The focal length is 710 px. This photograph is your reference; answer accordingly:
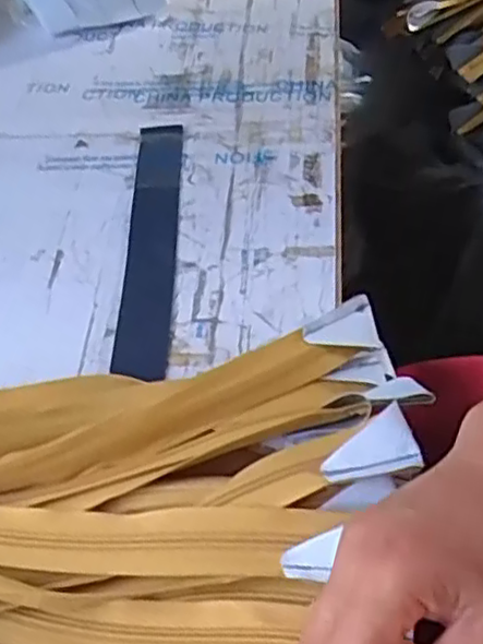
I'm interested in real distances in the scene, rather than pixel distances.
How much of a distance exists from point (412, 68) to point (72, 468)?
25.40 inches

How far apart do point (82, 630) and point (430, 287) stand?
0.595 m

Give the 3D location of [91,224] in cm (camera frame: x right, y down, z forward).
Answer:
(-12.0, -7.8, 56.3)

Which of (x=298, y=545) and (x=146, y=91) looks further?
(x=146, y=91)

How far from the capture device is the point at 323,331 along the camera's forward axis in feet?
1.467

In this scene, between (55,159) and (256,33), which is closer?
(55,159)

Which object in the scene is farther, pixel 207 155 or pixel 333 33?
pixel 333 33

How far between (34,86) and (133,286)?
26.1cm

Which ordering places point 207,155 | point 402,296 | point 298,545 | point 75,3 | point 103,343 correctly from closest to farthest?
point 298,545, point 103,343, point 207,155, point 75,3, point 402,296

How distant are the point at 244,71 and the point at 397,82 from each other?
0.287 m

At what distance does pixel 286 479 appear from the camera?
369 mm

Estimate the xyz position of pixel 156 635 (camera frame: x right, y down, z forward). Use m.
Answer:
(-0.041, 0.152, 0.362)

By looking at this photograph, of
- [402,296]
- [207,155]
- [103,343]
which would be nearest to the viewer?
[103,343]

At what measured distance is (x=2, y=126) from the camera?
0.631 metres

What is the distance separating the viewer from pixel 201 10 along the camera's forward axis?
2.265ft

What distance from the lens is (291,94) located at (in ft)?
2.009

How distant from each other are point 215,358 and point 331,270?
10.8 centimetres

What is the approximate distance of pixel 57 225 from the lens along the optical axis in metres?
0.565

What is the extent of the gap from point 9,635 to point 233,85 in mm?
461

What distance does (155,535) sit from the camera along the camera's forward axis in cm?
37.4

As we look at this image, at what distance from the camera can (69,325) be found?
1.688ft

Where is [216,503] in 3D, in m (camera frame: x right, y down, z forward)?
(-0.013, 0.092, 0.373)

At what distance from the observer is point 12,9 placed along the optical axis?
2.274 feet
